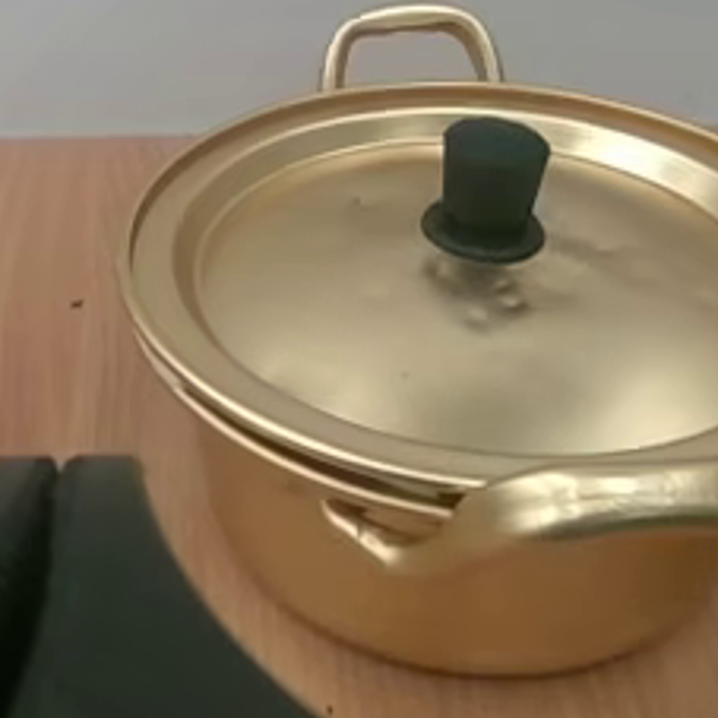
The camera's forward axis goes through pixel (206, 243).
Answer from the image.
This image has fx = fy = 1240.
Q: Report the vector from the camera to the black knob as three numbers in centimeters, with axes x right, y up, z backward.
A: (6.4, 1.4, -27.2)
